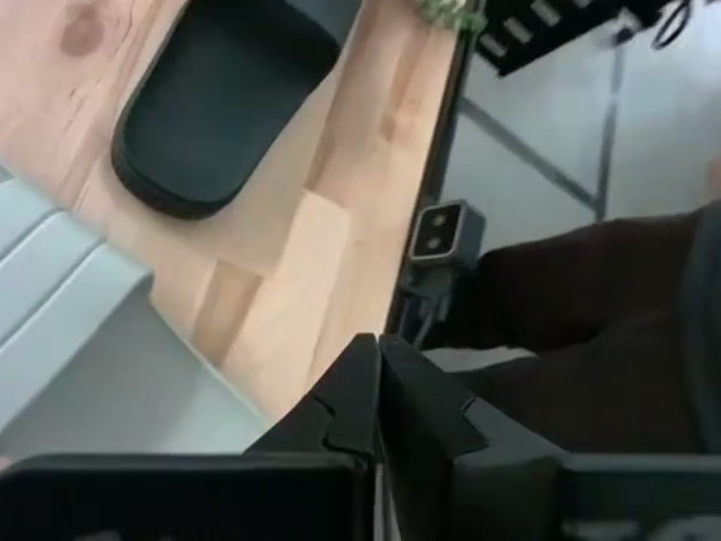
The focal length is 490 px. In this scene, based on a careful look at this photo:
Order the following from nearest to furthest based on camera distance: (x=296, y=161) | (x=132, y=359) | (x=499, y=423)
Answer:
(x=499, y=423) < (x=132, y=359) < (x=296, y=161)

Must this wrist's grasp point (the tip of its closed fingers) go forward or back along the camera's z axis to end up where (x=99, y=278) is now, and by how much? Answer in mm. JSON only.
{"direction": "forward", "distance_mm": 97}

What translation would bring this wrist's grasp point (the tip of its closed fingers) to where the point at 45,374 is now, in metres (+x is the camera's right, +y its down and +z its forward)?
(-0.133, 0.022, 0.081)

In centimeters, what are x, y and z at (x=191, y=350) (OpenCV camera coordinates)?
(-9.3, 4.4, 26.4)

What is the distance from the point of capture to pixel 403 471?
0.264 feet

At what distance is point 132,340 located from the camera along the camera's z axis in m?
0.264

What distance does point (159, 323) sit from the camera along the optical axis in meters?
0.256

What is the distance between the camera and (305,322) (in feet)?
1.075

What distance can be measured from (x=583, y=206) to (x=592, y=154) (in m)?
0.265

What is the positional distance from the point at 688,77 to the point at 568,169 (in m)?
1.435

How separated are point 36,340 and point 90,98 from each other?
14.7 centimetres

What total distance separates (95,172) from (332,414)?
255mm

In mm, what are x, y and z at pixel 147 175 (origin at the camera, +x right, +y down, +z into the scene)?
(-110, -50, 248)

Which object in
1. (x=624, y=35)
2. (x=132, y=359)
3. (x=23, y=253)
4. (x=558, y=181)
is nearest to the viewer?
(x=23, y=253)

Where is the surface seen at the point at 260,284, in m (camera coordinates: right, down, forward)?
(-0.065, 0.009, 0.312)

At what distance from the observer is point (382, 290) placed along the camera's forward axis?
0.366m

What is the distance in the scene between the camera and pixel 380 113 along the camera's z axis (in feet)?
1.261

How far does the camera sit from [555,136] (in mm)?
2012

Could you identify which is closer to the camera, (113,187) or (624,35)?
(113,187)

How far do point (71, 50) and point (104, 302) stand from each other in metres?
0.157

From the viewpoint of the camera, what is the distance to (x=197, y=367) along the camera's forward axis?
27.3 centimetres

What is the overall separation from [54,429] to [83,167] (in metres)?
0.139

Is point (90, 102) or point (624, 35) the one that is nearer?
point (90, 102)

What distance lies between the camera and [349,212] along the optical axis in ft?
1.172

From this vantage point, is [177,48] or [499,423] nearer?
[499,423]

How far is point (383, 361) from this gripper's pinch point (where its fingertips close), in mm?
21

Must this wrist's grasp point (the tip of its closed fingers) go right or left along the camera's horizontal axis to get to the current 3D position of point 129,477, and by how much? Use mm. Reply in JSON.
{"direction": "left", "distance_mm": 21}
